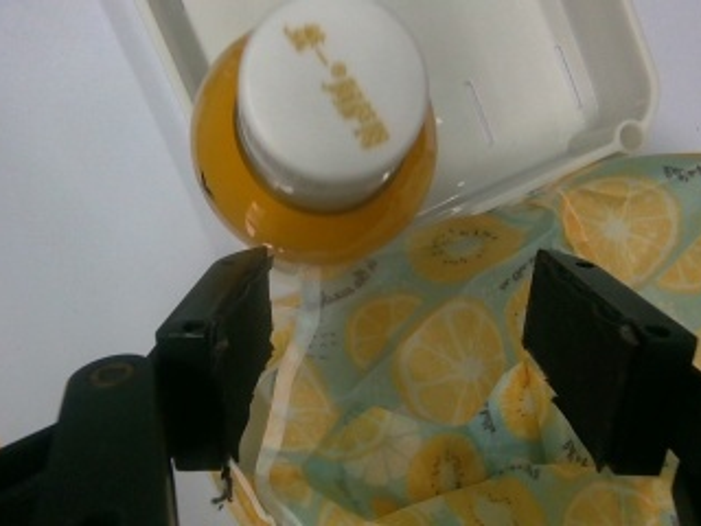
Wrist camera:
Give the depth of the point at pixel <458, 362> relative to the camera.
about 0.162 m
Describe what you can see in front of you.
An orange bottle with a round white cap bearing gold writing stands by a white plastic tray on a pale surface. Next to them lies crumpled, thin material in blue-green, printed with citrus and kiwi slices. Two dark gripper fingers reach in from the left and right.
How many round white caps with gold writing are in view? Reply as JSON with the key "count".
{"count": 1}
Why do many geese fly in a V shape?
Flying in a V lets each goose get lift from the air moved by the bird ahead, which saves energy.
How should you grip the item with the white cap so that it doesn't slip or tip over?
Upright, with a firm, even grip around its sides.
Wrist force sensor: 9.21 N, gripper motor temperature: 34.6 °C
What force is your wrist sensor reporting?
9.21 N
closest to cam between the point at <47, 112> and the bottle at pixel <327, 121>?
the bottle at pixel <327, 121>
